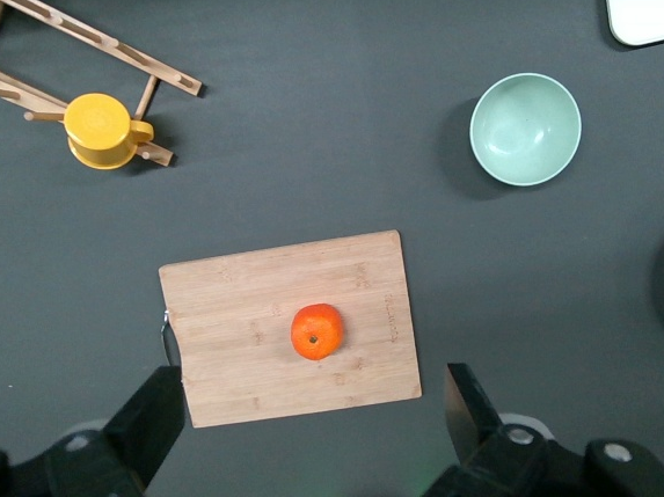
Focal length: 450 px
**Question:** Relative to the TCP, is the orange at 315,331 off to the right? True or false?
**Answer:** False.

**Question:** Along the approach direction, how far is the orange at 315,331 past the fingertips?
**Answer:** 0.390 meters.

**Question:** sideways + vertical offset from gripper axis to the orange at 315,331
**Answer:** 0.026 meters to the left, 0.107 meters down.

